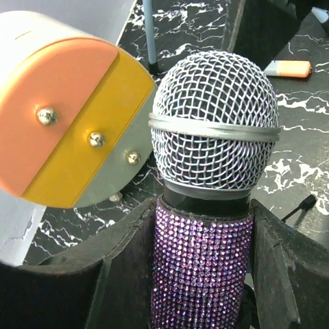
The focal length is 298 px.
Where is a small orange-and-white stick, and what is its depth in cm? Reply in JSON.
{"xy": [288, 67], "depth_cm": 43.2}
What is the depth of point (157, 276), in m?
0.119
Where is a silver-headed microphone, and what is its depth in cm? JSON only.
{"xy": [215, 131], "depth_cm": 10.0}
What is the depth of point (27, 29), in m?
0.343
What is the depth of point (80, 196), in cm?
42.6
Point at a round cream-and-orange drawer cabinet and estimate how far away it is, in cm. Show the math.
Position in the image: (53, 116)
Opposite edges: (13, 194), (82, 31)
Span in the image = sqrt((82 - 13)^2 + (194 - 31)^2) = 177 px
True span: about 20.6 cm
Distance = focal length * true span / span in the image = 298 * 20.6 / 177 = 34.7 cm
